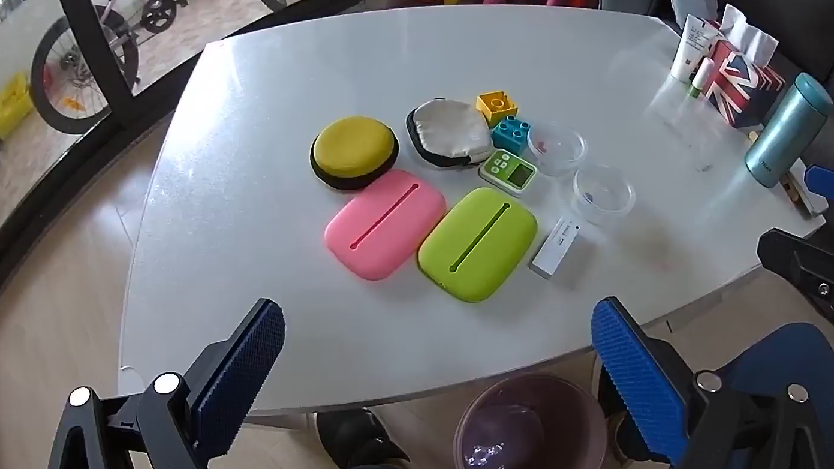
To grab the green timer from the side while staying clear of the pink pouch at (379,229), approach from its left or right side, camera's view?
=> right
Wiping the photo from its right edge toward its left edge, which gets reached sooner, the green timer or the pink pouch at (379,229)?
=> the green timer
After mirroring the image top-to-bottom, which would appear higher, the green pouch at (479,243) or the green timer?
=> the green pouch
